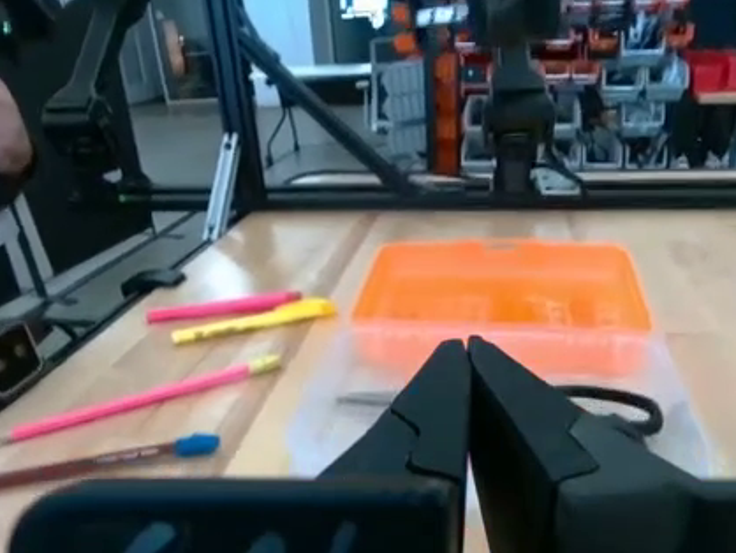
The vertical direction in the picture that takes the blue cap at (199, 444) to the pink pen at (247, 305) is up.
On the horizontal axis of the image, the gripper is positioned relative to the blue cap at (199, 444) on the right.
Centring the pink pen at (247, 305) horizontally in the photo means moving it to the right.
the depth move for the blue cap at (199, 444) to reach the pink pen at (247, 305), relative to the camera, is farther
